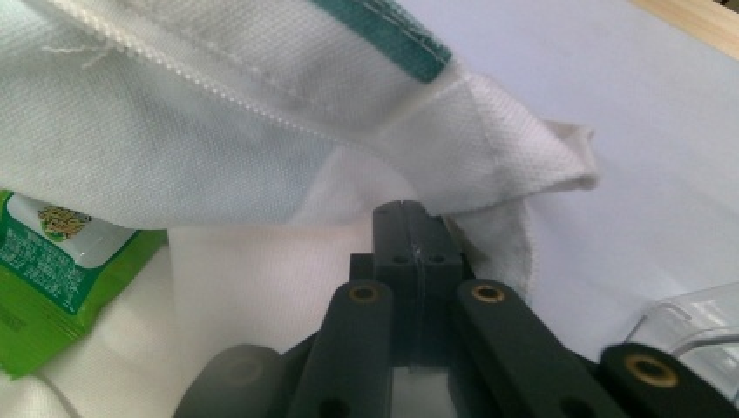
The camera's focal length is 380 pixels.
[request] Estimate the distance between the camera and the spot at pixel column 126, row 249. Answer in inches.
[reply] 5.6in.
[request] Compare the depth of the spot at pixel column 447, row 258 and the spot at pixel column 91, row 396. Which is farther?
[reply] The spot at pixel column 91, row 396.
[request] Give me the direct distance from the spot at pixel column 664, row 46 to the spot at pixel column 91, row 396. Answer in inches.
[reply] 12.7in.
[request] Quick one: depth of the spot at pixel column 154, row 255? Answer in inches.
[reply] 6.0in.
